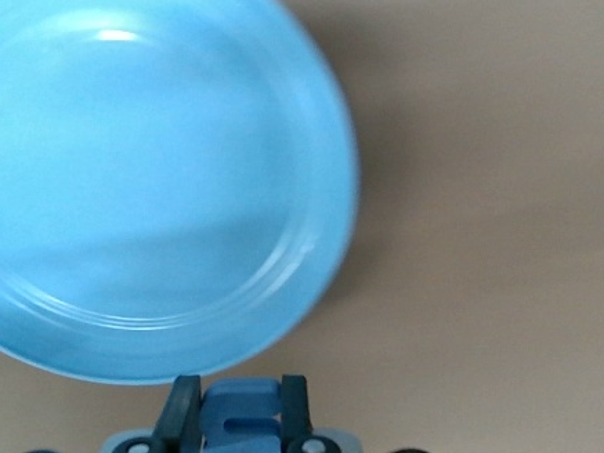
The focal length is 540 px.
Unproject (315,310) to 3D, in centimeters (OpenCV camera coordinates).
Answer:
(0.7, 4.1, 27.0)

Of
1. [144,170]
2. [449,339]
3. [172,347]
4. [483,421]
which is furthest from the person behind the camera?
[483,421]

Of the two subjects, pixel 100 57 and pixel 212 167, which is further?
pixel 212 167

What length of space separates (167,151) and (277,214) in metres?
0.055

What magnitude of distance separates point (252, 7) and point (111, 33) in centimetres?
5.8

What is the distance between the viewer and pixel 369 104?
0.226 metres

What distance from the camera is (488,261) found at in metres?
0.264

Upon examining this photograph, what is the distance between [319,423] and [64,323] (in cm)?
14.8

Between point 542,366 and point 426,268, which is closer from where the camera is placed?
point 426,268

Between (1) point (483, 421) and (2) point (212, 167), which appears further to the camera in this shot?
(1) point (483, 421)

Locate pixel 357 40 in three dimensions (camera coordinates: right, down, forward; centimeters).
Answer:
(2.2, -7.5, 21.4)

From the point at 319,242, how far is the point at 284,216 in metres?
0.020

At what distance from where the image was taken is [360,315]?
273 millimetres

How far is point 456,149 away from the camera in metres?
0.237

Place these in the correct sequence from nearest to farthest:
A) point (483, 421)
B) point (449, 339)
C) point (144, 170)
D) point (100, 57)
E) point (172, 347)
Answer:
point (100, 57) < point (144, 170) < point (172, 347) < point (449, 339) < point (483, 421)

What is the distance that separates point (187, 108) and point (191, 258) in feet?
0.230

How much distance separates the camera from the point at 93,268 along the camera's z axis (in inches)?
9.62

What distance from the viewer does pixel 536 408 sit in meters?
0.308

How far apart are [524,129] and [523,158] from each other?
0.013 meters

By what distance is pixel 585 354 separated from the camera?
0.293m

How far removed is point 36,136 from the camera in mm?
216

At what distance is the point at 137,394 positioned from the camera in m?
0.286

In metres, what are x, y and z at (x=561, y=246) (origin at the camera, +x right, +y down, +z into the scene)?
(0.124, 0.009, 0.262)
